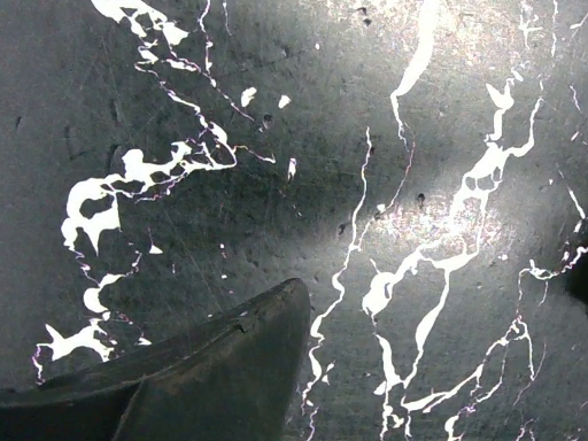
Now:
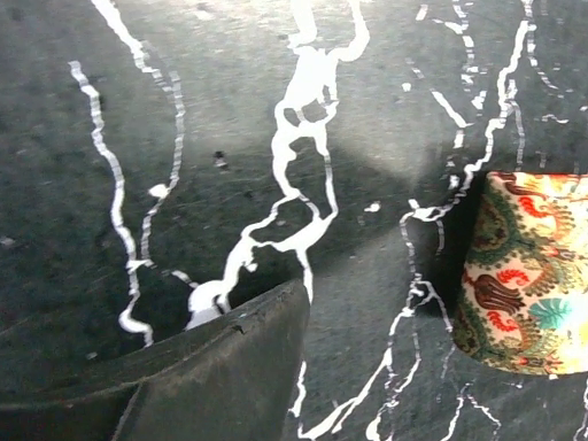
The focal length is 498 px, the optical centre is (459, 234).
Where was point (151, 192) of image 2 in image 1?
[377, 207]
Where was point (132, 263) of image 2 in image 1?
[351, 246]
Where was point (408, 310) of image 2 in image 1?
[504, 340]
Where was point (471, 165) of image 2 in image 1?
[582, 248]
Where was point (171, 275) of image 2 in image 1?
[368, 260]
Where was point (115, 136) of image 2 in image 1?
[371, 170]
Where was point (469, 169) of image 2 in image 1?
[580, 250]
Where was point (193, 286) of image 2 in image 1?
[377, 272]
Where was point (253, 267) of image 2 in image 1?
[415, 272]
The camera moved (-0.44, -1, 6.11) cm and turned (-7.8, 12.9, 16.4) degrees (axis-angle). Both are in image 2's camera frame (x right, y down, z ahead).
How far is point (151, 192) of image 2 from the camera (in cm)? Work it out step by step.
Same point in image 1: (377, 207)
Lens distortion: small
Without the rotation = (377, 207) rotated by (7.8, -12.9, -16.4) degrees = (240, 178)
Disparity in x = 240 - 151 = 89 px
Pixels from centre = 240 - 459 = -219 px
Depth = (focal length · move right - pixels from centre · move ahead) / disparity = (498 · (-0.44) - (-219) · 6.11) / 89 = (-219.12 - (-1338.09)) / 89 = 1118.97 / 89 = 12.6 cm
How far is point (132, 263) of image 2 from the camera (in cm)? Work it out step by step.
Same point in image 1: (351, 246)
Lens distortion: small
Without the rotation = (351, 246) rotated by (7.8, -12.9, -16.4) degrees = (225, 226)
Disparity in x = 225 - 132 = 93 px
Pixels from centre = 225 - 459 = -234 px
Depth = (focal length · move right - pixels from centre · move ahead) / disparity = (498 · (-0.44) - (-234) · 6.11) / 93 = (-219.12 - (-1429.74)) / 93 = 1210.62 / 93 = 13.0 cm
